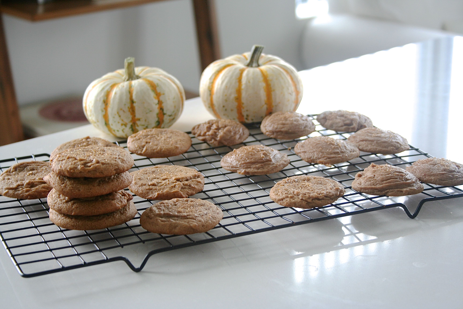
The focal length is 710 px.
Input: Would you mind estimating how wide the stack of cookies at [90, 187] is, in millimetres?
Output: 72 millimetres
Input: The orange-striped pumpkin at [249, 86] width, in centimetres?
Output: 11.3 centimetres
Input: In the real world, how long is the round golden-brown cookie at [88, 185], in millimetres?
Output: 66 millimetres
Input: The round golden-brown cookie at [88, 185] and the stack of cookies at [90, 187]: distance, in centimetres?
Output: 0.3 centimetres
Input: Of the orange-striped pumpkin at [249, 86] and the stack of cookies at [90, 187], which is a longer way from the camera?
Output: the orange-striped pumpkin
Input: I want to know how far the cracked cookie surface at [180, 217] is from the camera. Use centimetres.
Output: 54.3 centimetres
